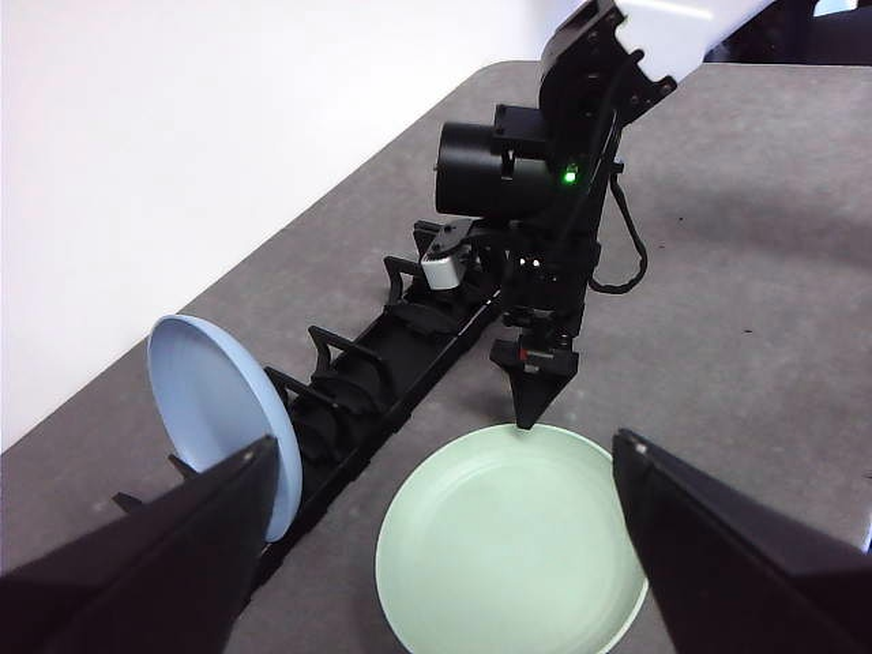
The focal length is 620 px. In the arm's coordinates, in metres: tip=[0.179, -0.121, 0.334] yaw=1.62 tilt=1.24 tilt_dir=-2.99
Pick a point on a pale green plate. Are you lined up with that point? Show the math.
Pale green plate: pixel (511, 538)
Spot straight below the gripper: below the picture
Error right in the picture ≈ -0.045 m
Error up in the picture ≈ 0.169 m
Picture right, in the arm's axes = (cos(yaw), sin(yaw)) = (cos(1.62), sin(1.62)) = (-0.049, 0.999)
Picture up, in the arm's axes = (-sin(yaw), cos(yaw)) = (-0.999, -0.049)
Move = error right · picture right + error up · picture up = -0.045 · (-0.049, 0.999) + 0.169 · (-0.999, -0.049) = (-0.167, -0.053) m
Goal = tip + move = (0.179, -0.121) + (-0.167, -0.053) = (0.012, -0.174) m
Distance to move = √((-0.167)² + (-0.053)²) = 0.175 m
Lined up (within 0.02 m)? 0.175 ≥ 0.02, so no
